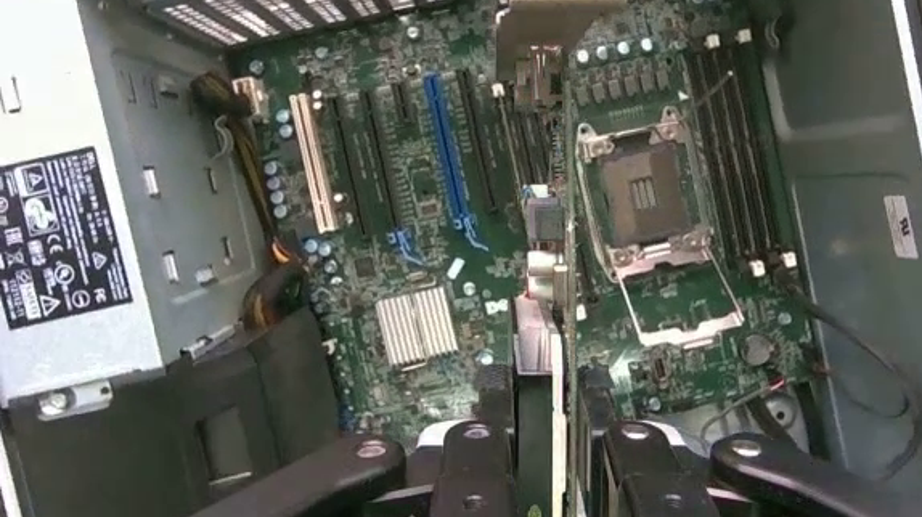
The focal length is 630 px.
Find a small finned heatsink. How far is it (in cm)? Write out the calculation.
Position in the image: (415, 325)
Opposite edges: (382, 334), (450, 318)
Span in the image = sqrt((450 - 382)^2 + (334 - 318)^2) = 70 px
Actual span ≈ 4.2 cm
Distance from the camera = focal length * actual span / span in the image = 630 * 4.2 / 70 = 37.8 cm
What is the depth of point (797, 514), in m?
0.092
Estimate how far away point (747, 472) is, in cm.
9.5
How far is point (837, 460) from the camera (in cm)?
41.2
